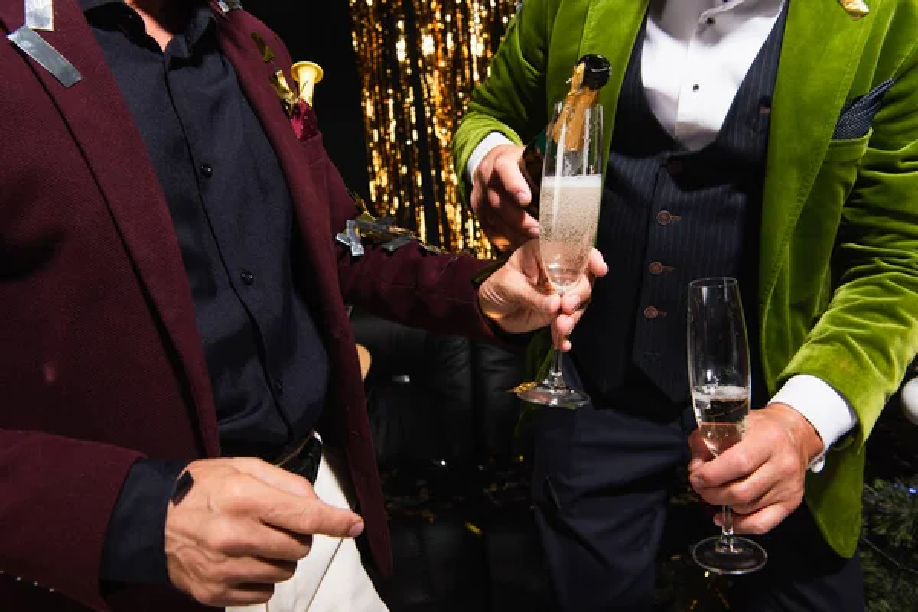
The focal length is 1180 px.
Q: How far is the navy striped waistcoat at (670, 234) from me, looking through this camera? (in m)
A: Depth: 1.075 metres.
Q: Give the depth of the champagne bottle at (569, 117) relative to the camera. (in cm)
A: The champagne bottle at (569, 117) sits about 96.2 centimetres away.
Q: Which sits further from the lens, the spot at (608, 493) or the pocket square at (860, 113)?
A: The spot at (608, 493) is farther.
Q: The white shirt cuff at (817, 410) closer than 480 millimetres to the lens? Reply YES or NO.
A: NO
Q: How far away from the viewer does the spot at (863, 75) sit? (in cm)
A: The camera is 97.7 centimetres from the spot at (863, 75).
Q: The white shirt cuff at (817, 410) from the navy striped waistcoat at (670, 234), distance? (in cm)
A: Straight line: 21.2 centimetres.
